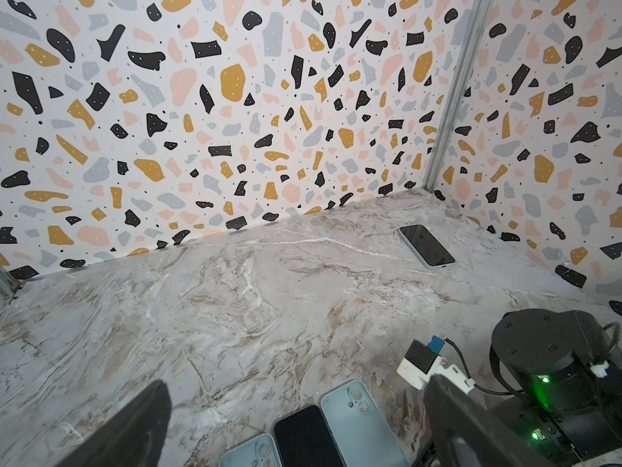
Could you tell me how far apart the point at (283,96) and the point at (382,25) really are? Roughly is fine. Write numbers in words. two hundred seventy-three millimetres
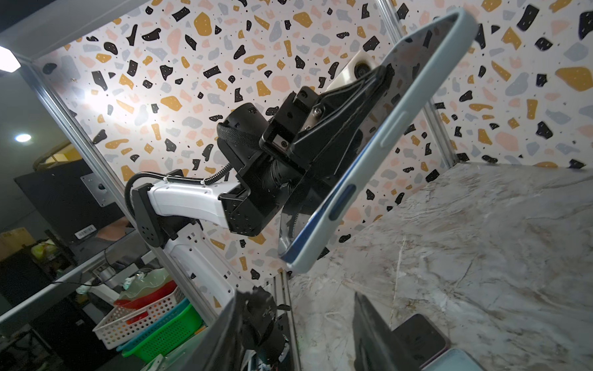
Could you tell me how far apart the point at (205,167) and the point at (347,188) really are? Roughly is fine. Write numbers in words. seven hundred twenty millimetres
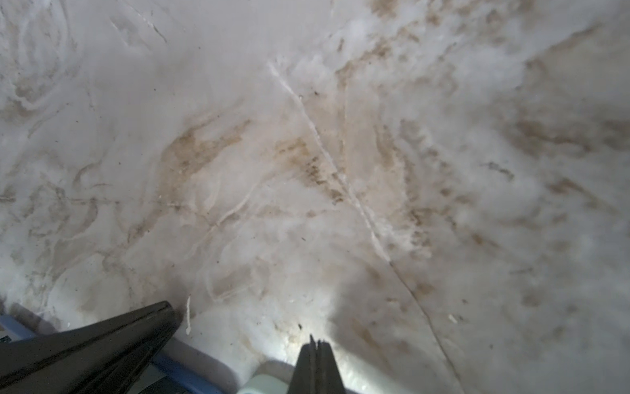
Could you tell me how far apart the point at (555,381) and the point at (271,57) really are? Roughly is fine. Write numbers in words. one hundred forty millimetres
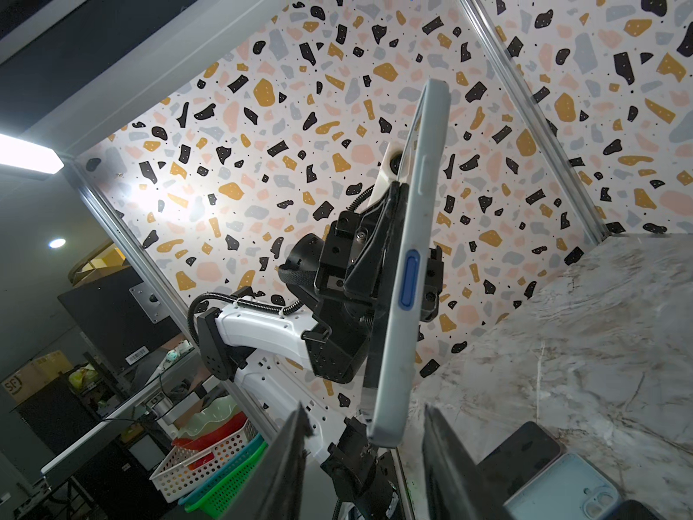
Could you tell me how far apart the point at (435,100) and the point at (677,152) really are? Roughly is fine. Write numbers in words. seven hundred eight millimetres
